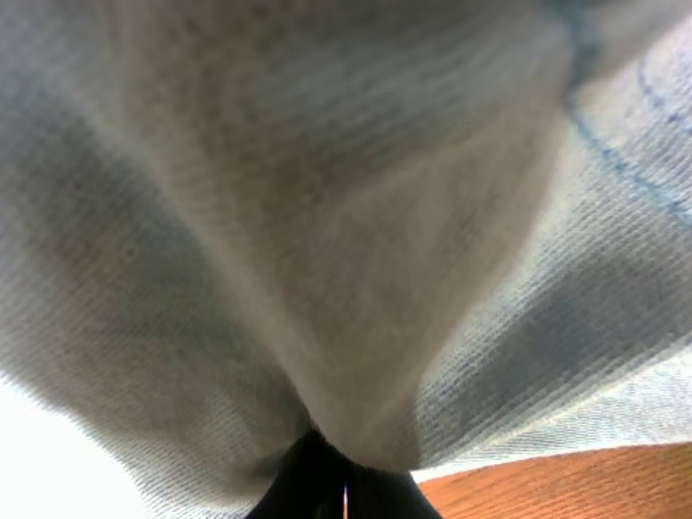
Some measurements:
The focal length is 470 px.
> Point (653, 307) is how far from the camera? Answer in a sentence.
From the lens, point (653, 307) is about 8.3 cm away.
> distance camera point (685, 400)
Answer in a sentence.
The depth of point (685, 400) is 9.5 cm.
> In this picture, how far from the camera is point (675, 375)? Answer in a sentence.
The camera sees point (675, 375) at a depth of 9.0 cm.
> I'd like the distance from the camera to point (242, 340). Answer in a sentence.
Point (242, 340) sits 8.4 cm from the camera.
> From where the camera stands, is point (462, 411) or point (454, 476) closer? Answer in a sentence.
Of point (462, 411) and point (454, 476), the one in front from the camera's view is point (462, 411).
